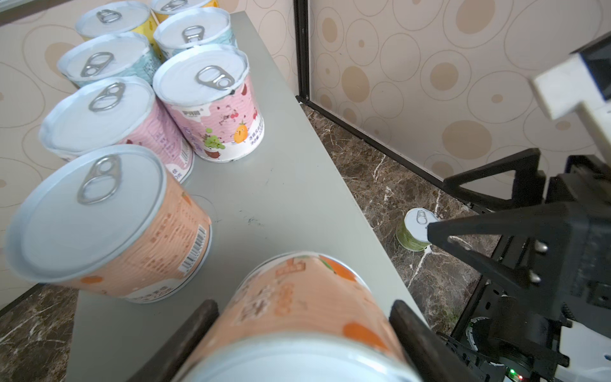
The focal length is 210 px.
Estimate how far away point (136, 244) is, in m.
0.103
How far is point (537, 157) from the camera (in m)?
0.192
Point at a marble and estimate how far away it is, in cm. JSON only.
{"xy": [389, 190], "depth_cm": 57.9}
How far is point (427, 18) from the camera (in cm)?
44.3
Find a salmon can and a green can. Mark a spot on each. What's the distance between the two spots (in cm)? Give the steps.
Salmon can: at (115, 112), depth ≈ 15.1 cm
Green can: at (410, 232), depth ≈ 45.5 cm
Difference across the image ≈ 38.7 cm
Depth difference = 45.5 − 15.1 = 30.4 cm
Total distance = √(difference across the image² + depth difference²) = √(38.7² + 30.4²) = 49.2 cm
